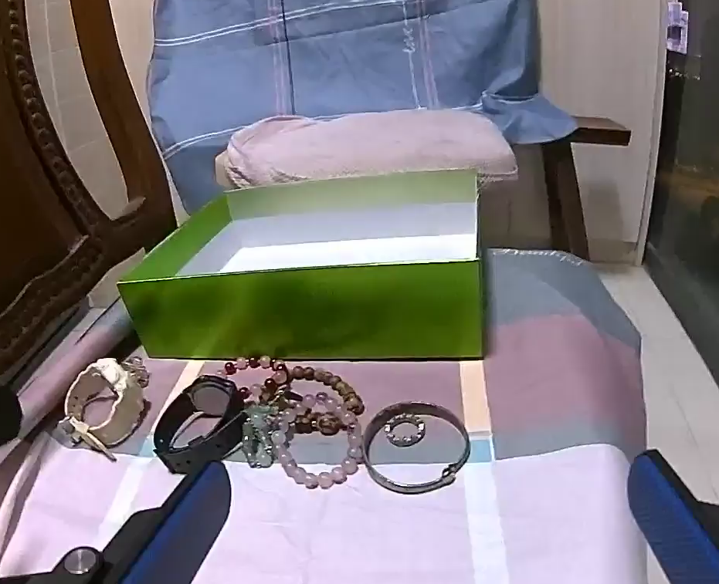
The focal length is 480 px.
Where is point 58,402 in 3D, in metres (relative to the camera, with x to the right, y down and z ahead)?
(-0.229, 0.076, 0.297)

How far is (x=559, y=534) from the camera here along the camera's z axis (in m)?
0.183

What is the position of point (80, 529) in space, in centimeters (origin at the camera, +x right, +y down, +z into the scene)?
(-17.3, 13.5, 22.3)

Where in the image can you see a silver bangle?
[416,446]

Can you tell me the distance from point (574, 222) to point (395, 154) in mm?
602

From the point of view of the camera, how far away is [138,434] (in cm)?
29.3

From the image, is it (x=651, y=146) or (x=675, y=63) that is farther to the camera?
(x=651, y=146)

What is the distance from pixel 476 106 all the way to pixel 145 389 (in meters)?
0.947

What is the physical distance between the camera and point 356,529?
210mm

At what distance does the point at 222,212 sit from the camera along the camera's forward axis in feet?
1.650

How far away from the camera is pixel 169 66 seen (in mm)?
1021

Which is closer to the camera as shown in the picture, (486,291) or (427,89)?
(486,291)

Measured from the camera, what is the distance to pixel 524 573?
0.171 meters

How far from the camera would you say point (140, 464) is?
268 millimetres

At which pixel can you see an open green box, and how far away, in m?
(308,315), 0.316 m

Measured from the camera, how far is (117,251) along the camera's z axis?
15.90 inches

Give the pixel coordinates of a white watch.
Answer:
(103, 411)

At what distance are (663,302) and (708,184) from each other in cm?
34.9

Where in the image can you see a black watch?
(200, 423)

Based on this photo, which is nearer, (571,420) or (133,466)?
(571,420)
